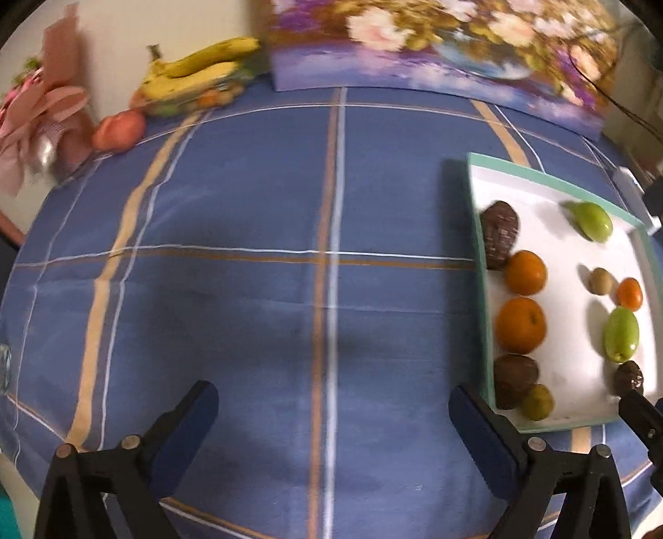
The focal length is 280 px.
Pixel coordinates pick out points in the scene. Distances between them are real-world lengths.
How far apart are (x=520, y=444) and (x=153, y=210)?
1.114 ft

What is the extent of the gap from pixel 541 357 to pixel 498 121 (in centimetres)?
31.5

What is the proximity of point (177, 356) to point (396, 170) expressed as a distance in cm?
24.8

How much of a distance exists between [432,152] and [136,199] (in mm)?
339

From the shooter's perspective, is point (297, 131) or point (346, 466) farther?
point (297, 131)

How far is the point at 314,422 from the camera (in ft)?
0.505

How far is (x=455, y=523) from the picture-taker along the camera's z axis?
110mm

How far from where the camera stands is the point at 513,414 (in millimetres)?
140

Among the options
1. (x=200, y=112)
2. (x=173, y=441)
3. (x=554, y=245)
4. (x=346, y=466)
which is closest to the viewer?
(x=173, y=441)

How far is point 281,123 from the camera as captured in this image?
30.2 centimetres

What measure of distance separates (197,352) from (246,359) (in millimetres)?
40

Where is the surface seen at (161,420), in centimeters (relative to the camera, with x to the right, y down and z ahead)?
(-5.5, 4.7, 6.7)

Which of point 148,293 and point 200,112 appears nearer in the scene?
point 148,293

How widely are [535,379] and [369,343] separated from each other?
0.119m

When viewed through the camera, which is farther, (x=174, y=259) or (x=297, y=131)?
(x=297, y=131)

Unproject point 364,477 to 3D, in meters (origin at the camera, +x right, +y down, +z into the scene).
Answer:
(0.021, 0.127, 0.134)

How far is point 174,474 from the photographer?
57 millimetres

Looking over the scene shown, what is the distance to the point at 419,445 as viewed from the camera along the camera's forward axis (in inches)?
5.60

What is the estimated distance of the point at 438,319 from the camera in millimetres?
181

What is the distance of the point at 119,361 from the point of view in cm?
17.8

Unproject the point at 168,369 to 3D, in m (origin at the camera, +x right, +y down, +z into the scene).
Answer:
(-0.125, 0.072, 0.174)

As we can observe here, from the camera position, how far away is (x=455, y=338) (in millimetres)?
174

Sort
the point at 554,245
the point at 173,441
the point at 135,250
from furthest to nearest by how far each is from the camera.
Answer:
the point at 135,250
the point at 554,245
the point at 173,441
